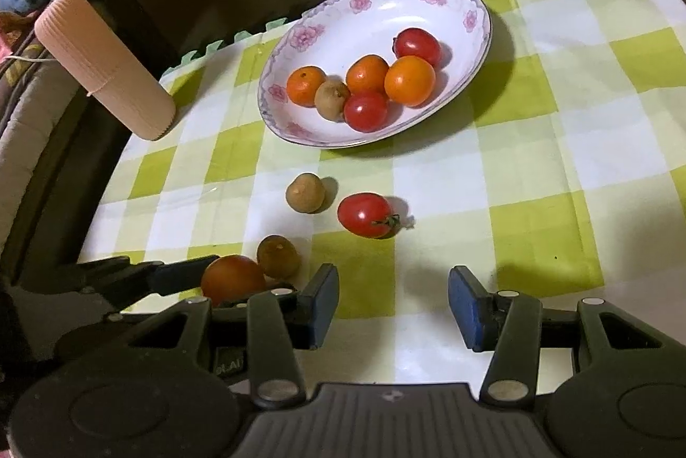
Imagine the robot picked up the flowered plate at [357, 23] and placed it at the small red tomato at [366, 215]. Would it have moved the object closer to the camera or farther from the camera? closer
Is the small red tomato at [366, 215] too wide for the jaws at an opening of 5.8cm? no
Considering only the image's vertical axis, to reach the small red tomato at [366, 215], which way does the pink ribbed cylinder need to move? down
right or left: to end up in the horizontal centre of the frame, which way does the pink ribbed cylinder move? right
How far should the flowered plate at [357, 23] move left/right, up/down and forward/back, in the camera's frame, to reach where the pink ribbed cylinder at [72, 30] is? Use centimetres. 24.7cm left; 0.8cm down; 9.1cm back
